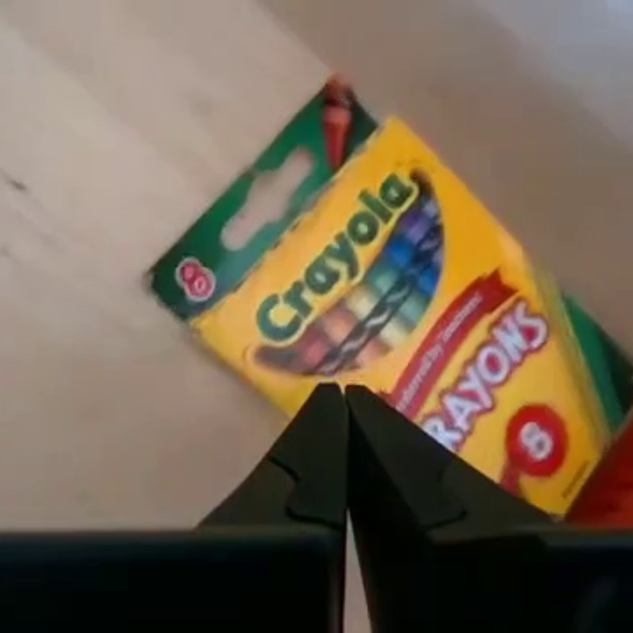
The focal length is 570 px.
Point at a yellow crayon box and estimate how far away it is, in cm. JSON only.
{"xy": [412, 334], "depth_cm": 13.3}
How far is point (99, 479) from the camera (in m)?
0.122
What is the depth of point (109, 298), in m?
0.126
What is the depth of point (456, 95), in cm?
15.4
